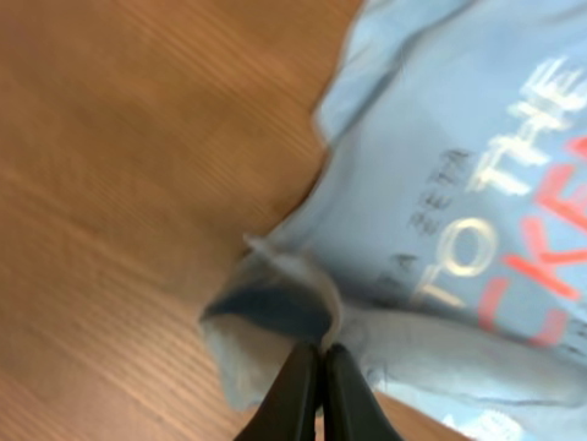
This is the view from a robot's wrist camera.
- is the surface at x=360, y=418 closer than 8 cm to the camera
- yes
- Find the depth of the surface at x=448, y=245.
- 25.6 cm
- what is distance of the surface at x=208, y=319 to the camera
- 27.4 cm
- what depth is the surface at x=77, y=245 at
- 27.5 cm
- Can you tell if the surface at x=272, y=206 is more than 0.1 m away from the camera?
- yes
